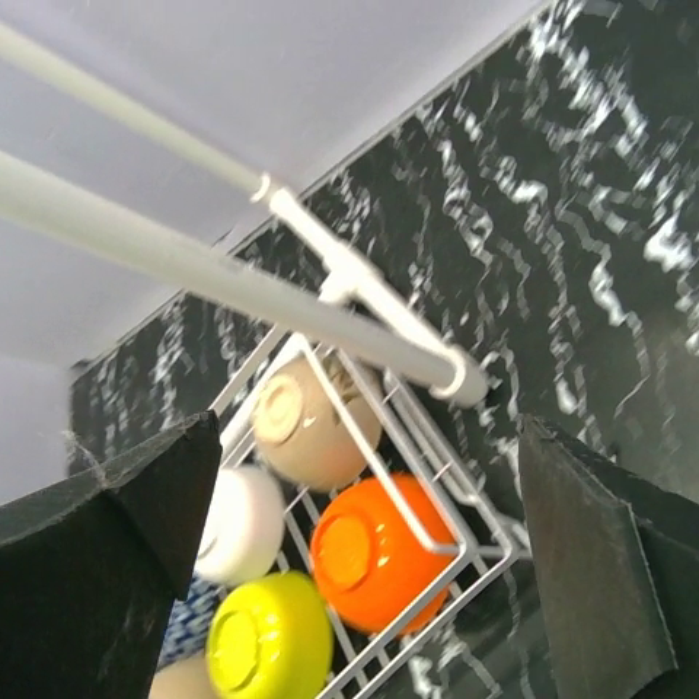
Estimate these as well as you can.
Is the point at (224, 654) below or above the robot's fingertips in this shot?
Below
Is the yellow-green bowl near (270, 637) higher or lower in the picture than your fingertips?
Lower
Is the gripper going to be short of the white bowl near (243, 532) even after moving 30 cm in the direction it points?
No
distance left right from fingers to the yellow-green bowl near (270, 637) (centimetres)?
left by 8.6
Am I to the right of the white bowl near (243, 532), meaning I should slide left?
Yes
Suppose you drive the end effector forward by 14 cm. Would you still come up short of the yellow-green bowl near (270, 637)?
No
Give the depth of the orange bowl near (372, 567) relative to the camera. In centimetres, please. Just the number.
41.9
